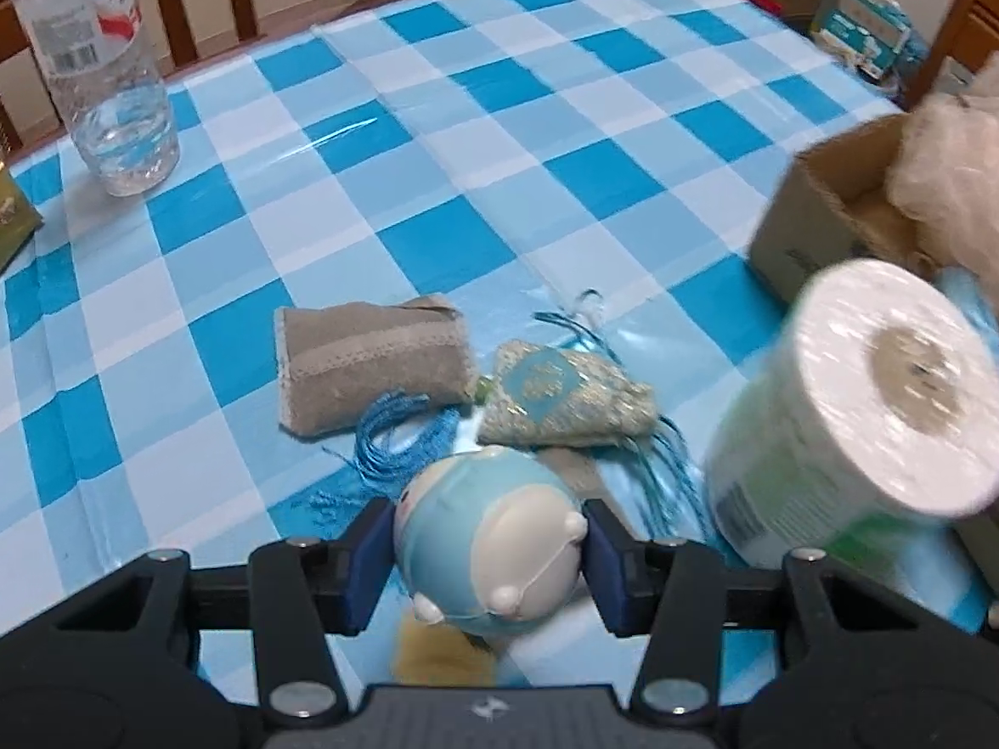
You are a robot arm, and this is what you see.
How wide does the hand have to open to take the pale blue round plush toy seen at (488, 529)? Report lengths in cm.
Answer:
4.1cm
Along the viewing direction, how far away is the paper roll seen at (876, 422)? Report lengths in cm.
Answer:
17.4cm
